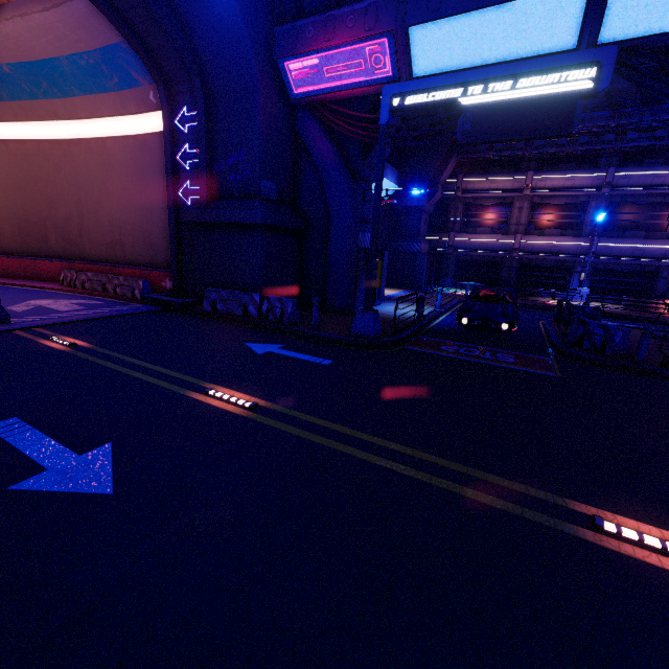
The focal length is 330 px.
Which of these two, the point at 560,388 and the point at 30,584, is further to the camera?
the point at 560,388

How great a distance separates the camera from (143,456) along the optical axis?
455 centimetres

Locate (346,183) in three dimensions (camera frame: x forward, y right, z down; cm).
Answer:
(1396, 50, -630)

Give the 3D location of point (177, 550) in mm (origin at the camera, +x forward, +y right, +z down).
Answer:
(3195, -1503, 2062)

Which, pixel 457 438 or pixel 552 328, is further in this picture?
pixel 552 328

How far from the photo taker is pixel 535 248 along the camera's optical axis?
26172mm

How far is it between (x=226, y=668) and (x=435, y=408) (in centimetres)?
507

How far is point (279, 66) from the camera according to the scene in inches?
495

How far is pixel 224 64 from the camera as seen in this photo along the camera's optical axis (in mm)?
12289

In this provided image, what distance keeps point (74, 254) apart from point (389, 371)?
20319 millimetres

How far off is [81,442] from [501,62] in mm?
13963

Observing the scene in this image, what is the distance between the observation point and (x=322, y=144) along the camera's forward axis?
1379 centimetres

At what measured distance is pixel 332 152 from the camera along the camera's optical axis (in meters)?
13.9

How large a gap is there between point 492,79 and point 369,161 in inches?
324

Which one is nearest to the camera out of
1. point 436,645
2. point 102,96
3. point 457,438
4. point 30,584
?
point 436,645

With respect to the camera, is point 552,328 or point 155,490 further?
point 552,328

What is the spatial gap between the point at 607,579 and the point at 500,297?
1134 centimetres

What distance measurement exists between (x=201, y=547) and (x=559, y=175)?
31038 mm

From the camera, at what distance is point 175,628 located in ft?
8.36

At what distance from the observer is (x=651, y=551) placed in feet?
11.5

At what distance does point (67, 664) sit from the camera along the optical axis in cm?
230

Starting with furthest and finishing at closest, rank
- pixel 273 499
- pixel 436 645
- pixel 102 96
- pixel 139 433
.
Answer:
pixel 102 96 > pixel 139 433 > pixel 273 499 > pixel 436 645

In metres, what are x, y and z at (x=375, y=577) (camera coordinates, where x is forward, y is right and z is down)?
(3.04, 0.38, 2.21)
